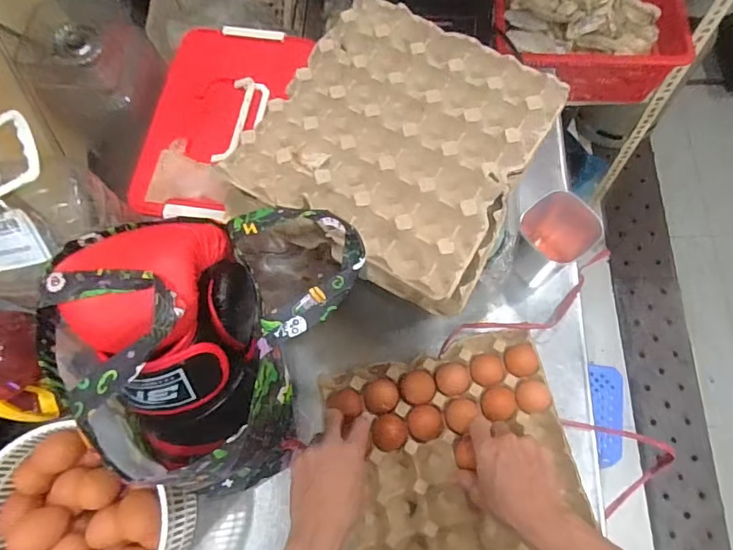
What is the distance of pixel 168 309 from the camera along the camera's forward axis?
389mm

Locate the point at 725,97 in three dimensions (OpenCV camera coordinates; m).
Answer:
(1.271, -0.623, 1.688)

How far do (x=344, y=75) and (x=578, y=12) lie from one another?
697mm

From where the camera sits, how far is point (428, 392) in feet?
2.07

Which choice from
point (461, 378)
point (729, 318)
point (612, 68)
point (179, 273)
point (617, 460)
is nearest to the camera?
point (179, 273)

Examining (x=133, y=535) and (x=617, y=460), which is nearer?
(x=133, y=535)

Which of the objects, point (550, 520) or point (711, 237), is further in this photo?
point (711, 237)

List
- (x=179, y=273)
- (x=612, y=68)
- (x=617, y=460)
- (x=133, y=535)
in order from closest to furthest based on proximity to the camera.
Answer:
(x=179, y=273) < (x=133, y=535) < (x=612, y=68) < (x=617, y=460)

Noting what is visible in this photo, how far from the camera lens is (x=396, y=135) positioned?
21.54 inches

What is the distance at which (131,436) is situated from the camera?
53.2 cm

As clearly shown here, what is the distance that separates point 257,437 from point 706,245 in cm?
154.5

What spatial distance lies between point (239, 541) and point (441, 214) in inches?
19.11

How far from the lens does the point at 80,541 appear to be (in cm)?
55.0

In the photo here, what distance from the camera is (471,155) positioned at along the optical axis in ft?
1.83

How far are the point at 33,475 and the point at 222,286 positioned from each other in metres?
0.35

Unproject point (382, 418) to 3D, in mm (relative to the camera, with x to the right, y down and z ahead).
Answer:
(23, 186, 624)

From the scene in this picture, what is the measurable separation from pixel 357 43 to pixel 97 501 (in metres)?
0.60

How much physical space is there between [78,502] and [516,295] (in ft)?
1.98

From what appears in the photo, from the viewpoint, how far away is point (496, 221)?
1.776ft

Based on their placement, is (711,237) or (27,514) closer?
(27,514)

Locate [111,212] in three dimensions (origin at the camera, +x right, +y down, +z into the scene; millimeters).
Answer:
(-291, -70, 586)

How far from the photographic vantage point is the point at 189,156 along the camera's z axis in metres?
0.68

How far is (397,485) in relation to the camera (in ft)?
2.00
